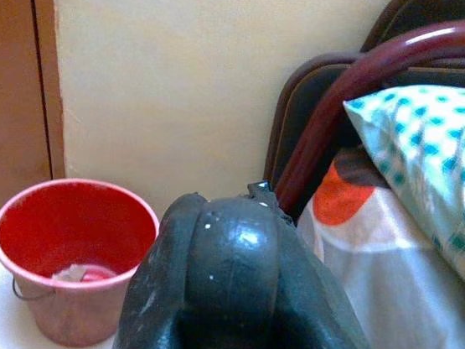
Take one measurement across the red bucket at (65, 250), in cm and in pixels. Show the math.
True size ≈ 30.7 cm
Edges: (35, 322), (95, 181)
Size in the image = √((95 - 35)² + (322 - 181)²) = 153 px
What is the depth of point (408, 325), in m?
0.343
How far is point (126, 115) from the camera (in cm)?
66.5
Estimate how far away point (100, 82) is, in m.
0.627
